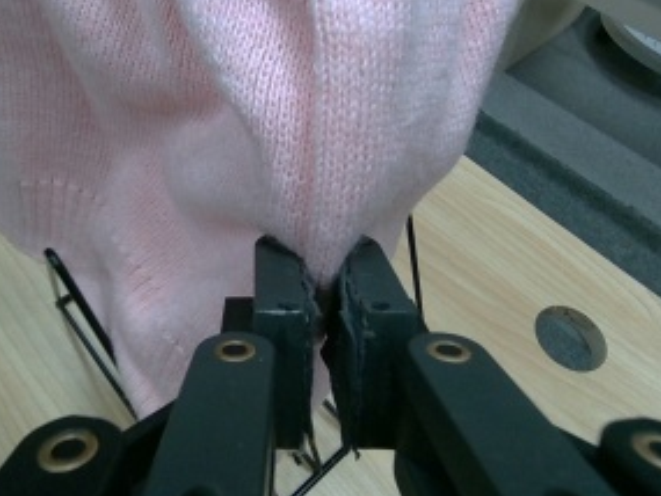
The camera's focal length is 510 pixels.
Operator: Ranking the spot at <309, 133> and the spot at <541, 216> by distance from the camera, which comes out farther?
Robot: the spot at <541, 216>
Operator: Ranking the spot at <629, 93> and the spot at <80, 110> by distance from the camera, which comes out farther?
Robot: the spot at <629, 93>
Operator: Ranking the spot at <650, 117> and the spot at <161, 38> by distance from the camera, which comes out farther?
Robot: the spot at <650, 117>
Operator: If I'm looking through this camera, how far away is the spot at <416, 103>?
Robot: 9 cm
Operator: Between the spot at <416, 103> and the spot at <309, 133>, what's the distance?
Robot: 2 cm
